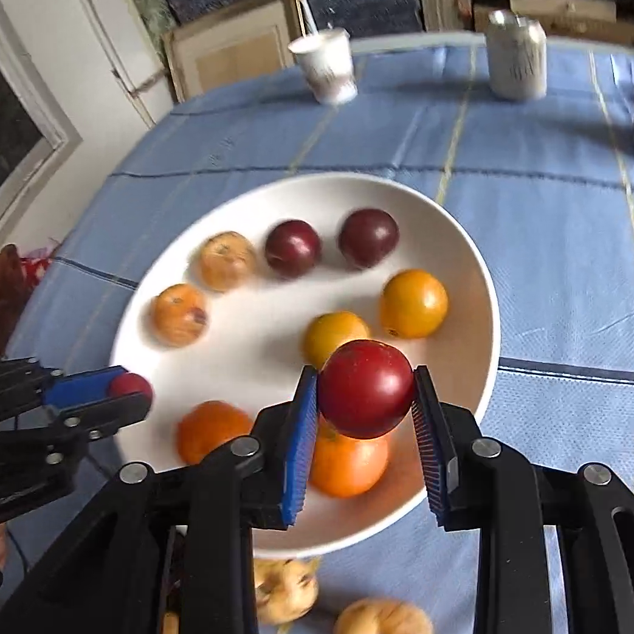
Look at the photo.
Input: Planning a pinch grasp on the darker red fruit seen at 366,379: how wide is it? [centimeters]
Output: Roughly 2.9 cm.
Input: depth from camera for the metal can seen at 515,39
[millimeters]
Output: Roughly 289 mm.
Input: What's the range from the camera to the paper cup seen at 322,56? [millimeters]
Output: Roughly 375 mm.
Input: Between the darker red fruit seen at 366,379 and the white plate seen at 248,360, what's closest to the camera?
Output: The darker red fruit.
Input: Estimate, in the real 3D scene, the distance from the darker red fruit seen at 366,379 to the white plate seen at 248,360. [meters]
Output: Roughly 0.150 m.
